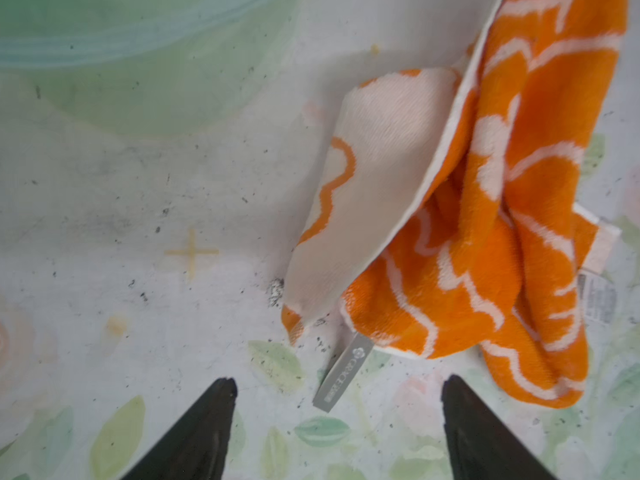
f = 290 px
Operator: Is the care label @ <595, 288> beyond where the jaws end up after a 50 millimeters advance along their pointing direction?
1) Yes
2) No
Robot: 1
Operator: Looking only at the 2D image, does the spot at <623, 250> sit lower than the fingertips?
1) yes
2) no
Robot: 2
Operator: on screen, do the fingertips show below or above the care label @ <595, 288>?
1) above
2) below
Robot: 2
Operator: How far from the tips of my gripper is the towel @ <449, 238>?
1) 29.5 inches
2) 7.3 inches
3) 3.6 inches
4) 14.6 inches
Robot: 3
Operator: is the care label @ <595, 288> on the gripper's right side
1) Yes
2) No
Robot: 1
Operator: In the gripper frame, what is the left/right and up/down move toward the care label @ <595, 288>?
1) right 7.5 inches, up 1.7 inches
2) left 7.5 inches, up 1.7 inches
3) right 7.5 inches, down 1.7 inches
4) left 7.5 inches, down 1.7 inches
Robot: 3
